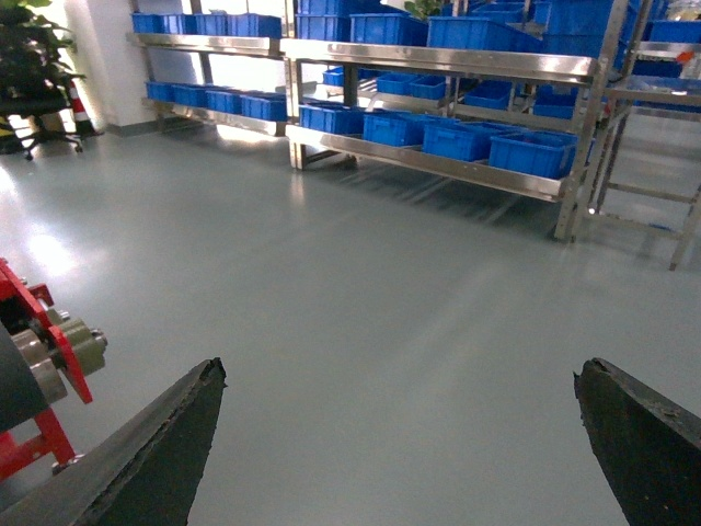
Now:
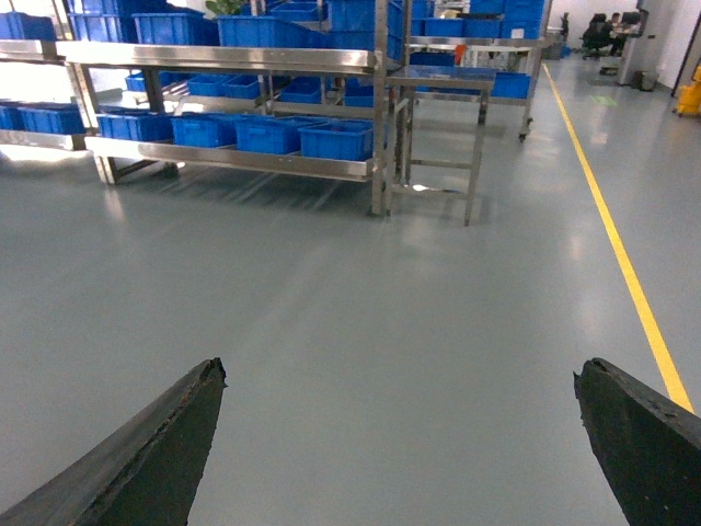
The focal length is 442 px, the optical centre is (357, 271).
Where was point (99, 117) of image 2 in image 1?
[301, 108]
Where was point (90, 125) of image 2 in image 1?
[292, 114]
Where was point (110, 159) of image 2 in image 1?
[302, 146]
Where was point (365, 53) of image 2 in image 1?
[587, 60]
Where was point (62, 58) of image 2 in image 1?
[283, 54]
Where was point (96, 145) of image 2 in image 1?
[293, 132]
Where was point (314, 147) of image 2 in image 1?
[505, 157]
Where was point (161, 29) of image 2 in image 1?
[374, 28]
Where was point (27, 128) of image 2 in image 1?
[243, 113]
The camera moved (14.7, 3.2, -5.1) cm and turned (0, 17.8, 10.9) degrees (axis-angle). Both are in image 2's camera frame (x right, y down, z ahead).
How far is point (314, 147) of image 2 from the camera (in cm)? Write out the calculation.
In image 1: (505, 157)
Lens distortion: small
Without the rotation = (505, 157) rotated by (0, -17.8, -10.9) degrees = (341, 150)
Parallax in x = 341 - 314 = 27 px
Pixels from centre = 341 - 357 = -16 px
Depth = (focal length * move right - pixels from centre * move ahead) / parallax = (442 * 14.7 - (-16) * (-5.1)) / 27 = (6497.4 - 81.6) / 27 = 6415.8 / 27 = 237.6 cm
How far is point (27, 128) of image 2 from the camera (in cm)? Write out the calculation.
In image 1: (243, 113)
Lens distortion: small
Without the rotation = (243, 113) rotated by (0, -17.8, -10.9) degrees = (44, 131)
Parallax in x = 44 - 27 = 17 px
Pixels from centre = 44 - 357 = -313 px
Depth = (focal length * move right - pixels from centre * move ahead) / parallax = (442 * 14.7 - (-313) * (-5.1)) / 17 = (6497.4 - 1596.3) / 17 = 4901.1 / 17 = 288.3 cm
